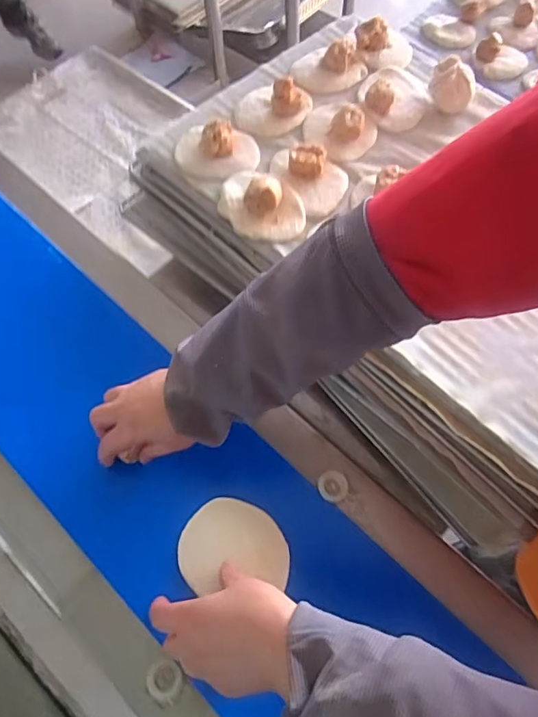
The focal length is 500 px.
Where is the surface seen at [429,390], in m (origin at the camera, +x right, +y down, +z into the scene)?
(0.153, 0.031, 0.470)

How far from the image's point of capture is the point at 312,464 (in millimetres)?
532

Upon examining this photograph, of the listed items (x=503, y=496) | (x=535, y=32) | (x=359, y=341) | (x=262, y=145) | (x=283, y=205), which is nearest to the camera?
(x=359, y=341)

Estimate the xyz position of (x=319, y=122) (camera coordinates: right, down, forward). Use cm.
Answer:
(6.4, -29.7, 62.6)

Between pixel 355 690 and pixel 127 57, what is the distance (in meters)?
2.07

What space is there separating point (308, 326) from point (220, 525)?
0.24 m

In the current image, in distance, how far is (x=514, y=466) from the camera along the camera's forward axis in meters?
0.44

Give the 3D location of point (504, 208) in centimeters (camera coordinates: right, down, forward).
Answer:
(12.6, -8.0, 26.3)

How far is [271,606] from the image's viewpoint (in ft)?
1.24

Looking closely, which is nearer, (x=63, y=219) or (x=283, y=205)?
(x=283, y=205)

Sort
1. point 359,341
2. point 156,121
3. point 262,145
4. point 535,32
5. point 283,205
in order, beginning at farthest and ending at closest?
point 156,121 > point 535,32 > point 262,145 > point 283,205 > point 359,341

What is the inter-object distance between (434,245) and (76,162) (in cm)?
86.7

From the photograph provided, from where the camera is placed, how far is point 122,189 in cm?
92.6

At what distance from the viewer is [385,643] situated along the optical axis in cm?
33.5

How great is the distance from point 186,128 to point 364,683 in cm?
60.9

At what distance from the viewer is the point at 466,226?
279mm

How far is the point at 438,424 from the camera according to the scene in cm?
47.3

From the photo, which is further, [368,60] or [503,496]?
[368,60]

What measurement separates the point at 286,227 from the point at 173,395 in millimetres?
243

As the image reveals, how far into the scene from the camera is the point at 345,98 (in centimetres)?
65.2

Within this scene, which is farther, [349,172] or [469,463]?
[349,172]

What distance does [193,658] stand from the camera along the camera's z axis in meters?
0.41

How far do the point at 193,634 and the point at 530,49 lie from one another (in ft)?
3.14
